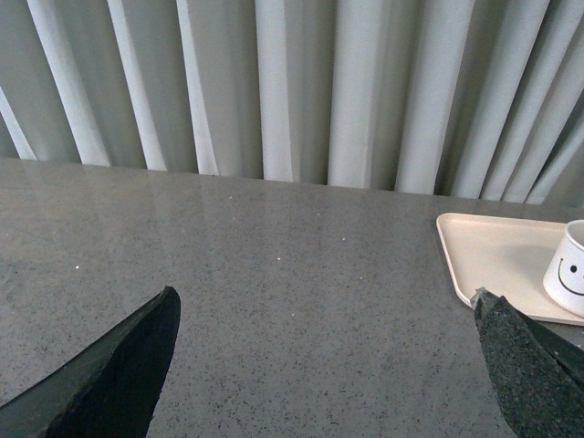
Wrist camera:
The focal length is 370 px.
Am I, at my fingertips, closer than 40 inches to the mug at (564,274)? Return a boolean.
True

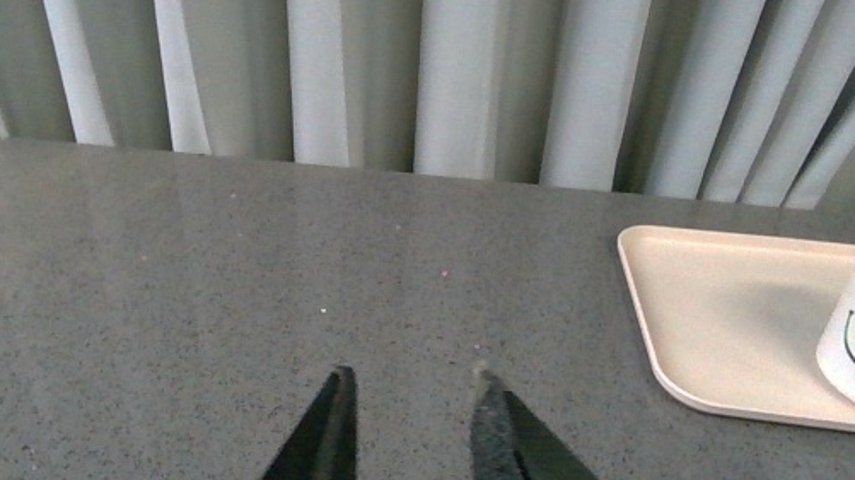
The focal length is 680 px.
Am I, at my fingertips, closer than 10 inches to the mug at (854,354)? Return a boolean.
False

